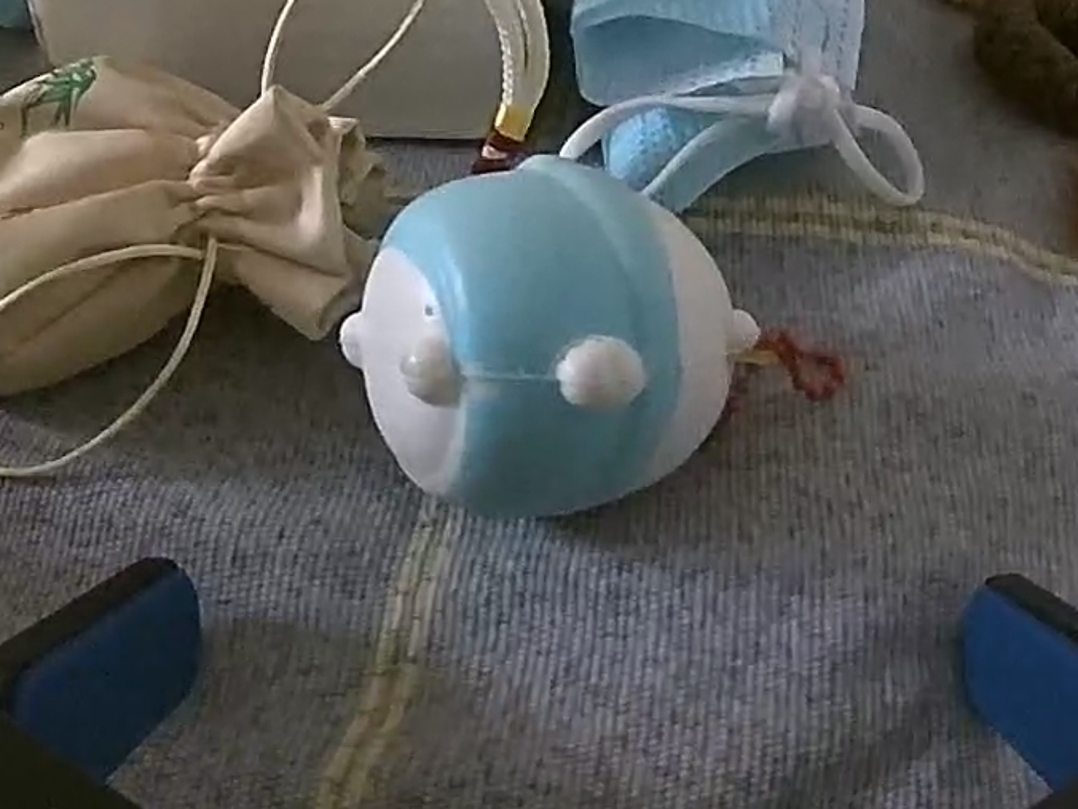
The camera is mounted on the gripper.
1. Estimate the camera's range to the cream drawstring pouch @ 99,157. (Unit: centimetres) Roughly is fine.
Approximately 17 cm.
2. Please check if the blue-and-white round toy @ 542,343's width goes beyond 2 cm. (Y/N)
Y.
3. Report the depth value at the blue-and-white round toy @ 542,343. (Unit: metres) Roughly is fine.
Approximately 0.14 m.
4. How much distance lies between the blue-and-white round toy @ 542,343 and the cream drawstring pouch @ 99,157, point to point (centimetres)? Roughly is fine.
Approximately 8 cm.
